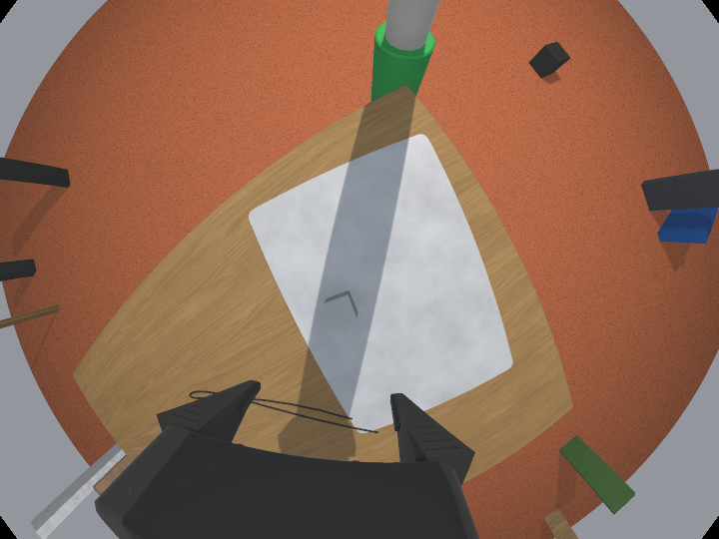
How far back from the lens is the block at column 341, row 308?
0.31 meters.

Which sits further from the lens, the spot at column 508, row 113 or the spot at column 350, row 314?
The spot at column 508, row 113.

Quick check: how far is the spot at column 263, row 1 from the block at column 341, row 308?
2.12 meters.

